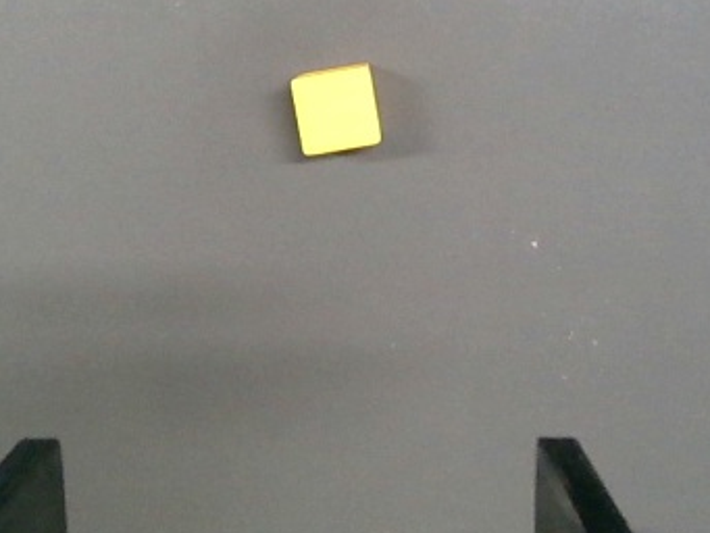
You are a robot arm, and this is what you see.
- How wide is the block from the gripper's point of view?
Options: 80 millimetres | 51 millimetres
- 51 millimetres
- Distance of the block from the lens?
Options: 358 millimetres | 1032 millimetres | 510 millimetres | 725 millimetres
- 510 millimetres
